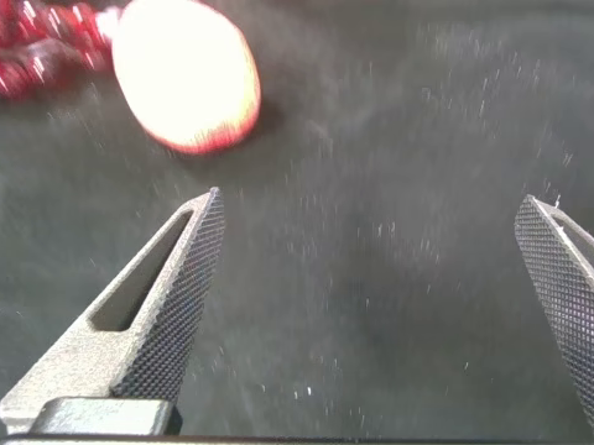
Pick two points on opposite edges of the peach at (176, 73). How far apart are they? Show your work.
Real size ≈ 6.4 cm
Edge pixels: (122, 89), (252, 53)
Size in pixels = sqrt((252 - 122)^2 + (89 - 53)^2) = 135 px
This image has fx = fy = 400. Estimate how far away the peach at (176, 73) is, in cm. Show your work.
Depth = focal length * real size / size in pixels = 400 * 6.4 / 135 = 19.0 cm
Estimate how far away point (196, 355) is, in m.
0.184
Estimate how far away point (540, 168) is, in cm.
22.6
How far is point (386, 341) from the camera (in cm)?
18.7
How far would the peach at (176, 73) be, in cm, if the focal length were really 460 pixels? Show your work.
Depth = focal length * real size / size in pixels = 460 * 6.4 / 135 = 21.8 cm
